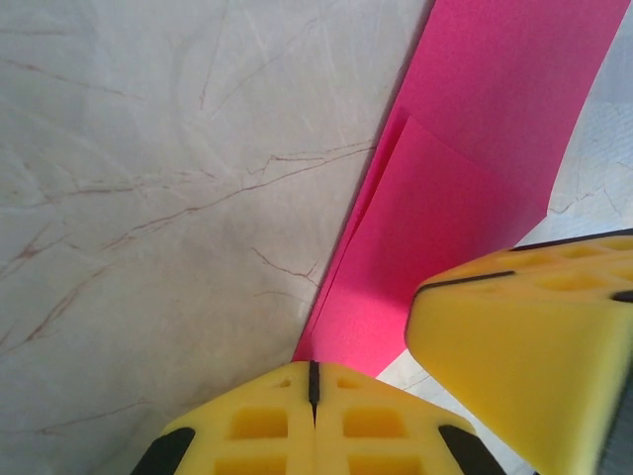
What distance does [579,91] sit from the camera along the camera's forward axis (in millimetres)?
145

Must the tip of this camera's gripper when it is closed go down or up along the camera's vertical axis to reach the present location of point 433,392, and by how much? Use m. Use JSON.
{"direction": "down", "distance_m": 0.022}

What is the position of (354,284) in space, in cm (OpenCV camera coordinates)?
(1.1, 1.1, 9.4)

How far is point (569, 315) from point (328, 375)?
46 millimetres

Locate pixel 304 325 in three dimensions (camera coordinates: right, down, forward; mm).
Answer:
(-2, 20, 89)

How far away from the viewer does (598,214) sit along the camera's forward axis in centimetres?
21.2

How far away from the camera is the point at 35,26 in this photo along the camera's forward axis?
0.145 ft

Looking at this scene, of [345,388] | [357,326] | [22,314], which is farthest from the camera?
[357,326]

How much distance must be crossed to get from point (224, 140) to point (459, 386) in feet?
0.211

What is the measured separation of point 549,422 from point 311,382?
42 mm

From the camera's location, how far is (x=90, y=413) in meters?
0.063

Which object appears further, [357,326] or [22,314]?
[357,326]

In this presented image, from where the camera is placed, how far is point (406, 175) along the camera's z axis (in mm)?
94

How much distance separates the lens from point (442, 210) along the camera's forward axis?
0.352 feet

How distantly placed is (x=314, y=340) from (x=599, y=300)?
56mm

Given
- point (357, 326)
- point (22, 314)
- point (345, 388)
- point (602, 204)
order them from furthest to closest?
1. point (602, 204)
2. point (357, 326)
3. point (345, 388)
4. point (22, 314)

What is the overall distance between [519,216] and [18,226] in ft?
0.492

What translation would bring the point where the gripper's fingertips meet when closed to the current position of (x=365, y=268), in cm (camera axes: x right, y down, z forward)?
(1.2, -2.8, 0.2)

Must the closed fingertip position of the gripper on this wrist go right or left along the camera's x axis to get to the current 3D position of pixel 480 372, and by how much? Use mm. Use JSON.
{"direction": "right", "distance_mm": 32}

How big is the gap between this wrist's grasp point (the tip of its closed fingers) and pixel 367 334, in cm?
2.1

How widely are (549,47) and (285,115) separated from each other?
10.3 cm

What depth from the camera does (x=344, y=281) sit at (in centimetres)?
9.2

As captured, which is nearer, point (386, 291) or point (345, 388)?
point (345, 388)

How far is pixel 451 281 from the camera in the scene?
0.290 ft

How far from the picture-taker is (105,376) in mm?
62

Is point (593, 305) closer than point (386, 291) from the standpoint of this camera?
Yes

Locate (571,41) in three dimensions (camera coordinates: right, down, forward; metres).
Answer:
(0.087, -0.066, 0.129)
